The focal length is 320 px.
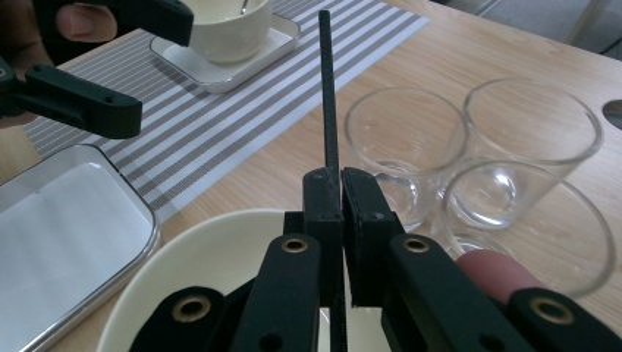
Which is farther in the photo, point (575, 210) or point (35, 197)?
point (35, 197)

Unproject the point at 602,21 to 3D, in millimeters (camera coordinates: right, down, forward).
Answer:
(1308, -695, 1417)

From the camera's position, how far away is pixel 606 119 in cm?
29.4

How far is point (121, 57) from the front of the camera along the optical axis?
41.4cm

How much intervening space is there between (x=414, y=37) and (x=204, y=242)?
1.196 feet

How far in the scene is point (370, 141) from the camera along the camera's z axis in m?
0.238

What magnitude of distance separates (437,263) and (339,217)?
25 mm

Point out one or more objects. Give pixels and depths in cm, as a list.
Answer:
- thin black rod (327, 94): 13.2 cm

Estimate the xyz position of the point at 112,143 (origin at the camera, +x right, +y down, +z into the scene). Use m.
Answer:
(-0.199, -0.034, 0.320)

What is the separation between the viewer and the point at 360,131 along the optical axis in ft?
0.720

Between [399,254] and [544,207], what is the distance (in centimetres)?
15.5

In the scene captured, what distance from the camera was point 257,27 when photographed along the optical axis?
0.343 metres

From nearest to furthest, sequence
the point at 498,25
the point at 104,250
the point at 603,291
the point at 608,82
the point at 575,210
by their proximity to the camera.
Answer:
the point at 575,210 → the point at 603,291 → the point at 104,250 → the point at 608,82 → the point at 498,25

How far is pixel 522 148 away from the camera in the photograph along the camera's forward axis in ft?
0.741

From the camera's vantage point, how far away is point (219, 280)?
0.174 meters

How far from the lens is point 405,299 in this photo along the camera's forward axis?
0.207ft

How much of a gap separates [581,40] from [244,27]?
1.699 m

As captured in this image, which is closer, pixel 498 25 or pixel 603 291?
pixel 603 291
